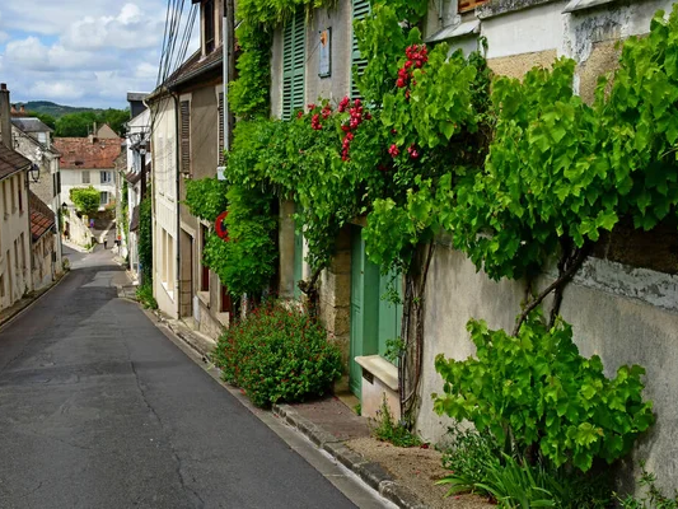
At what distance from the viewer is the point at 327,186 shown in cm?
815

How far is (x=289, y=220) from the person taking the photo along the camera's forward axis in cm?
1236

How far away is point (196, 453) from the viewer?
800 centimetres

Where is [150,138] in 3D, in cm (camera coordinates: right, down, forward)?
(-608, -376, 2770)

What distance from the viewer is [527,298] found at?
582 cm

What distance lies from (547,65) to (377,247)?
2.04 meters

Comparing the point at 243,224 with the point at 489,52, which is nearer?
the point at 489,52

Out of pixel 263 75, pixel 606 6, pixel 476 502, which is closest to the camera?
pixel 606 6

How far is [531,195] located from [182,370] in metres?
9.63

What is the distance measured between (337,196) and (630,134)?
4443 millimetres

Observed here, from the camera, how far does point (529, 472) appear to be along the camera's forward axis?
5330mm

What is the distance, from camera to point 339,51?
32.0 feet

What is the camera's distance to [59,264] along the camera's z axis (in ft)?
168

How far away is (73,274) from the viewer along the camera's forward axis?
170 ft

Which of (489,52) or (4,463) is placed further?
(4,463)

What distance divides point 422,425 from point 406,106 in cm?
287

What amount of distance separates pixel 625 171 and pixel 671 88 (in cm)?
47

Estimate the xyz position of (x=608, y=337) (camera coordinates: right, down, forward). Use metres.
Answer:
(1.56, 0.48, 4.90)

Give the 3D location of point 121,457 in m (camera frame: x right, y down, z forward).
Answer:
(-2.02, 1.88, 7.96)

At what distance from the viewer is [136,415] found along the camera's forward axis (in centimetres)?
979

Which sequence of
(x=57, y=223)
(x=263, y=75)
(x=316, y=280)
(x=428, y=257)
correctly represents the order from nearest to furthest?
(x=428, y=257) < (x=316, y=280) < (x=263, y=75) < (x=57, y=223)

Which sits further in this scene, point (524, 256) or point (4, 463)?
point (4, 463)

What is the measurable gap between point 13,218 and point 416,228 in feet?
89.7
